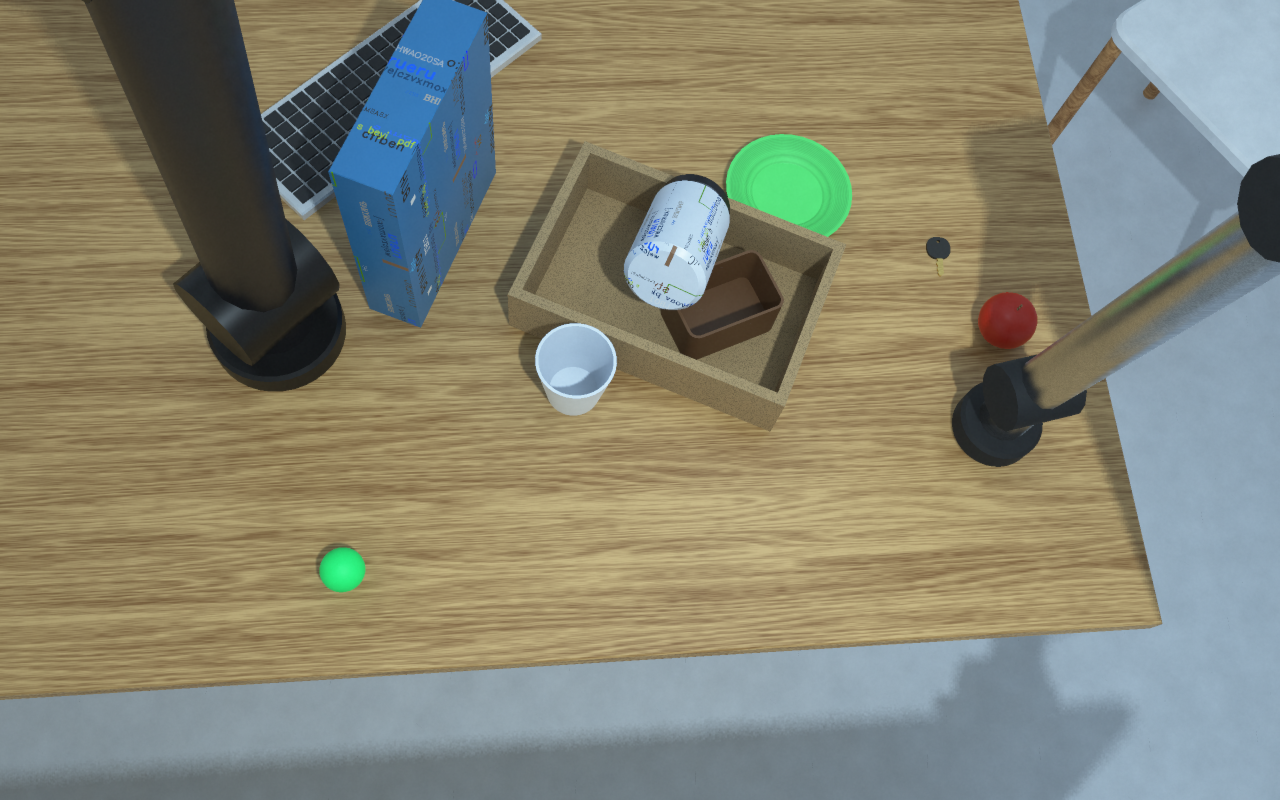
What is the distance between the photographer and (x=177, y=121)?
729 millimetres

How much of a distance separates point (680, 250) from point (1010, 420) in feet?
1.178

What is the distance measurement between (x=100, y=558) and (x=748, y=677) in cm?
109.0

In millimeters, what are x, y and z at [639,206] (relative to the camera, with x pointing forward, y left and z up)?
(1297, 1, 216)

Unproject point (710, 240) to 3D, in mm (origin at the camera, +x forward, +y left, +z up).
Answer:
(1149, -70, 158)

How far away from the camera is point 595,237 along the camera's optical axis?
128.5 cm

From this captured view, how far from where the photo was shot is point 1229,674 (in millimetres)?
1971

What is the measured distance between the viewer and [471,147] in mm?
1167

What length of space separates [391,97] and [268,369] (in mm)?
318

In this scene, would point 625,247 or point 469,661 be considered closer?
point 469,661

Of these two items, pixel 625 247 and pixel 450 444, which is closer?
pixel 450 444

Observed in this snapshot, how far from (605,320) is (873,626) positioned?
0.422m

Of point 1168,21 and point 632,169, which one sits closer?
point 632,169

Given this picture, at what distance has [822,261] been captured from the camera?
1252 mm

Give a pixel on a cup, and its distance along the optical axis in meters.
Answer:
(575, 367), 1.226 meters

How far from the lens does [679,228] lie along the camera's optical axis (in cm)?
113.0

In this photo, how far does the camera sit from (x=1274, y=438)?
84.19 inches

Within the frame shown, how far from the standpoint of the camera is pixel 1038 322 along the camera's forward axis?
1.298 metres

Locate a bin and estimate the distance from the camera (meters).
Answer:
(727, 304), 1.266 meters
